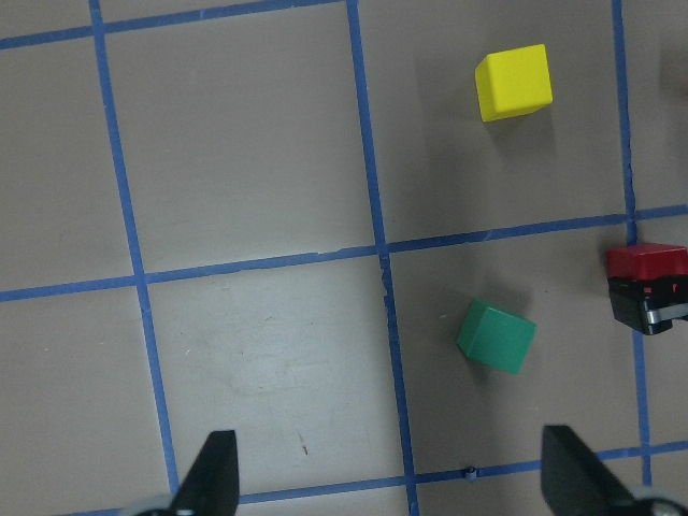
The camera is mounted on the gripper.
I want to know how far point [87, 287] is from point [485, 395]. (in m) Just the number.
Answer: 0.410
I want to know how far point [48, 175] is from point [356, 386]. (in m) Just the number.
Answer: 0.365
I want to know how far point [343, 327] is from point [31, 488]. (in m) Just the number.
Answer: 0.368
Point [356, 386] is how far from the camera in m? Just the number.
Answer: 0.500
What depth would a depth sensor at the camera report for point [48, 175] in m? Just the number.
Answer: 0.480
